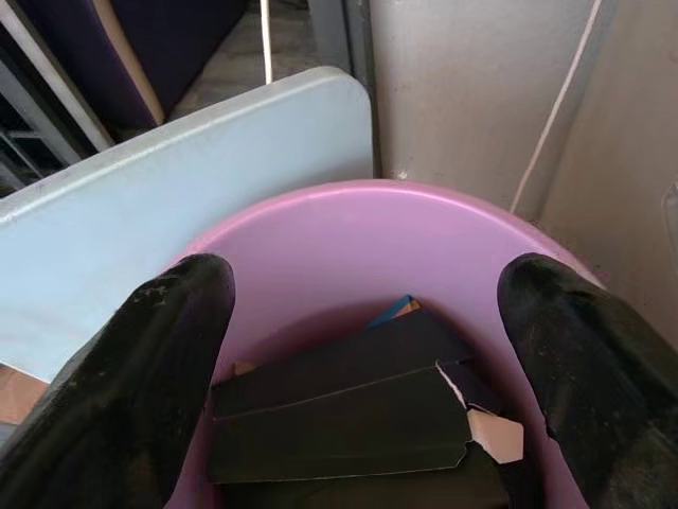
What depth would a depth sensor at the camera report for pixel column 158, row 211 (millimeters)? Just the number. 340
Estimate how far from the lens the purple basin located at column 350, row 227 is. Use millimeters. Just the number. 355
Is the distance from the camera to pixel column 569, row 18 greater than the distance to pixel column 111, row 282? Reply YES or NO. YES
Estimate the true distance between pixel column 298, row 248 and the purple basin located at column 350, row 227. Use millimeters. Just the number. 48
